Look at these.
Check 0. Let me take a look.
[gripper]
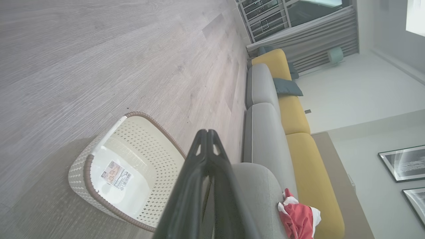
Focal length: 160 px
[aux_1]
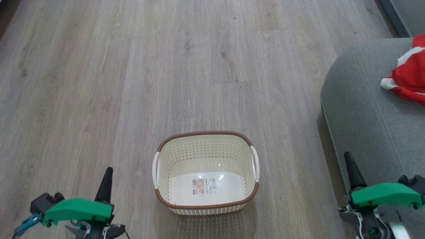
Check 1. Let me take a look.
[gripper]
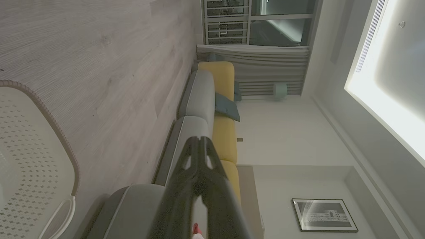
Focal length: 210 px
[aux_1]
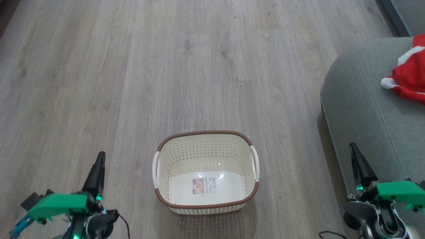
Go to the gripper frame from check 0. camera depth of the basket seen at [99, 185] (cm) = 43.0
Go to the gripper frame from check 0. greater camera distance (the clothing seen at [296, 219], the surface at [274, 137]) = surface at [274, 137]
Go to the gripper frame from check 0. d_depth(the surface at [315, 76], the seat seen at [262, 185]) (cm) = 294.8
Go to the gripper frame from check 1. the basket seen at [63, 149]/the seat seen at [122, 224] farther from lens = seat
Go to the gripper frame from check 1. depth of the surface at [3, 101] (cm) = 34.2
